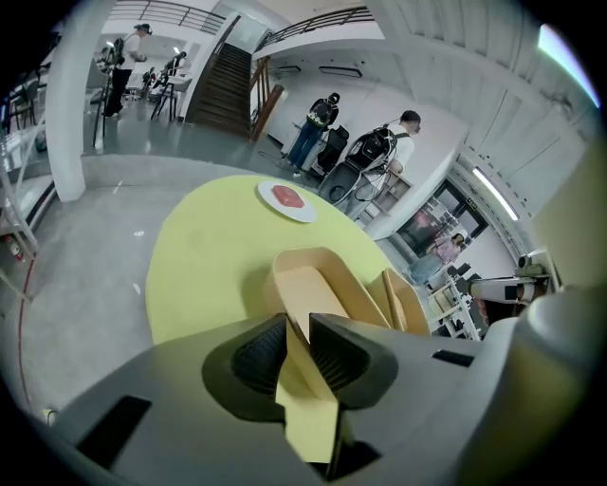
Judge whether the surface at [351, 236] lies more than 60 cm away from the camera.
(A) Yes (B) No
(B)
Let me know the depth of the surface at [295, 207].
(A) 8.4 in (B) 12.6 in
(B)
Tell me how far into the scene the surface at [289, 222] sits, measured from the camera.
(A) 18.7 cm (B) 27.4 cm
(B)
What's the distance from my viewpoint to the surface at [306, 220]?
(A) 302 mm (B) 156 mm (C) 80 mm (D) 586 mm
(A)
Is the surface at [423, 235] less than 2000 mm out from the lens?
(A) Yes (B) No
(B)
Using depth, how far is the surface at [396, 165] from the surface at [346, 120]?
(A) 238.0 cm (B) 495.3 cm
(A)
